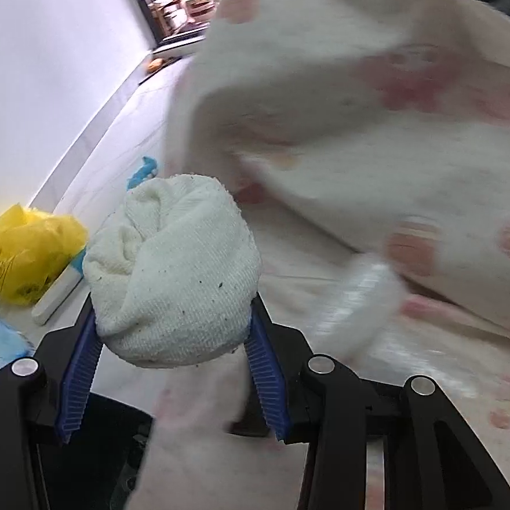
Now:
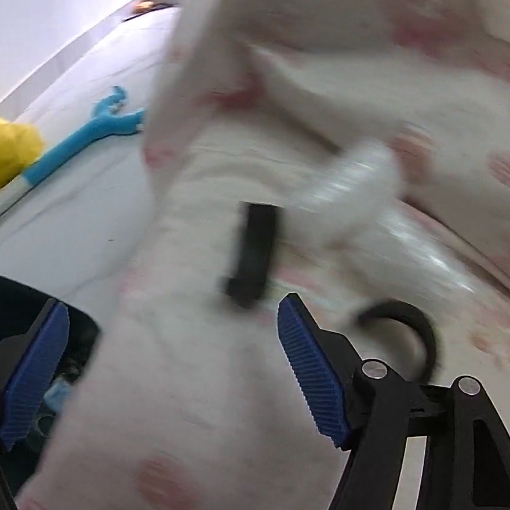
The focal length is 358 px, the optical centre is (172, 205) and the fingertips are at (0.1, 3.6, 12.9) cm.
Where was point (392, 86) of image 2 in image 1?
[388, 169]
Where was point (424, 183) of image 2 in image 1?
[433, 275]
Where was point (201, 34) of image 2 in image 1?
[185, 149]
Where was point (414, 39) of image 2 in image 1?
[407, 98]
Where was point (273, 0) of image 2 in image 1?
[245, 103]
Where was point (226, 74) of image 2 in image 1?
[222, 179]
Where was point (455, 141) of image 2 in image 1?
[460, 223]
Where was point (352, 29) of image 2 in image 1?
[336, 110]
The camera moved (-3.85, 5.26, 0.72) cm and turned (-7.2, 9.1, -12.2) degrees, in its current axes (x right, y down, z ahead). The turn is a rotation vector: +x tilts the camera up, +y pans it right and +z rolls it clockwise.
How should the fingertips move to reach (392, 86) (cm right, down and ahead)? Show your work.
Match in image 1: (388, 169)
Lens distortion: too large to triangulate
Depth ~ 17.7 cm
Right of the camera ~ 13.2 cm
Down from the camera ~ -7.2 cm
Offset = (right, down, depth) - fingertips = (13.2, -7.2, 17.7) - (0.1, 3.6, 12.9) = (13.1, -10.8, 4.8) cm
Is that point where the fingertips would close? no
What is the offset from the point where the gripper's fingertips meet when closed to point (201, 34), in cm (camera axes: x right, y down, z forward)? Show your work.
Match in image 1: (185, 149)
Lens distortion: too large to triangulate
Depth ~ 23.4 cm
Right of the camera ~ 2.1 cm
Down from the camera ~ -12.2 cm
Offset = (right, down, depth) - fingertips = (2.1, -12.2, 23.4) - (0.1, 3.6, 12.9) = (2.0, -15.8, 10.5) cm
Is that point where the fingertips would close? no
